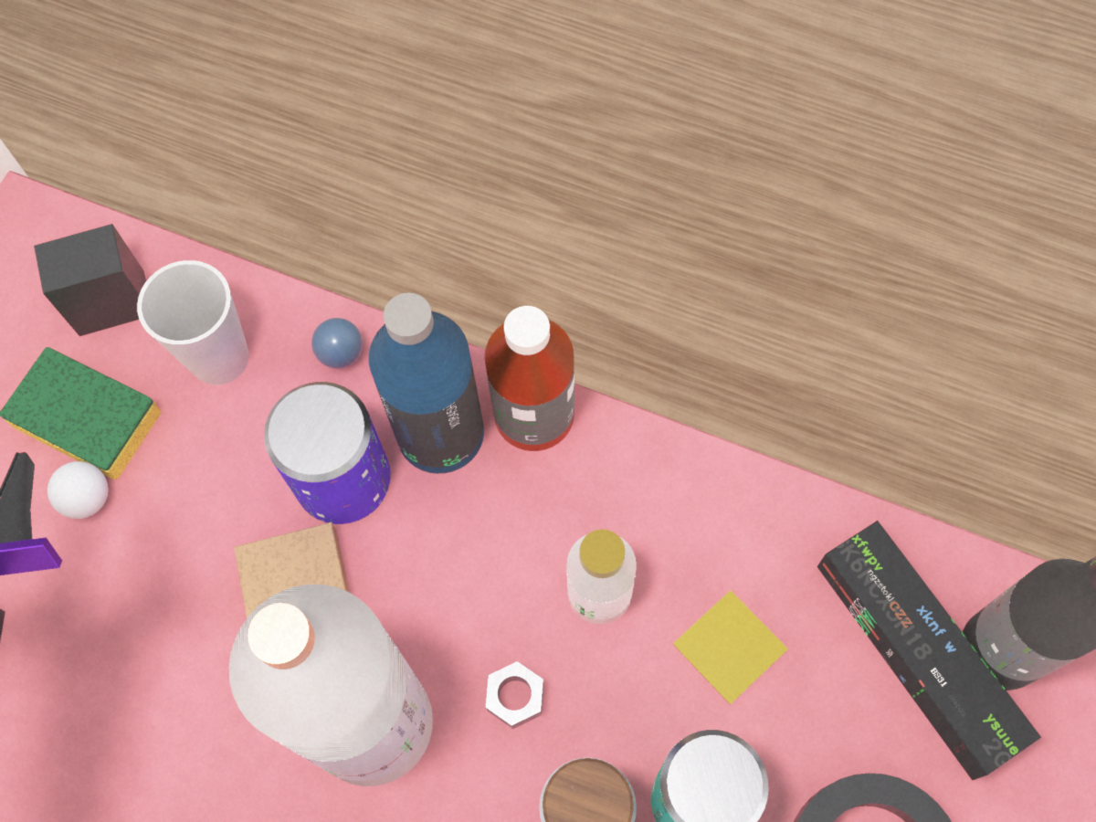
The 3D distance between the ball at column 336, row 342 and the surface at column 712, row 107 comes to 1.263 m.
The camera is separated from the can at column 328, row 452 by 0.894 m.
From the camera's viewpoint, the closer of the bottle at column 426, row 385 and the ball at column 336, row 342 is the bottle.
The 3D distance between the can at column 328, row 452 and the nut at column 502, row 679 comes to 0.202 m.
In the real scene, the surface at column 400, row 303 and the bottle at column 426, row 385 are separated by 0.063 m, point to point.
Taking depth into account, the surface at column 224, row 379 and the surface at column 548, row 15 are 1.343 m apart.
The nut at column 502, row 679 sits 0.924 m from the camera.
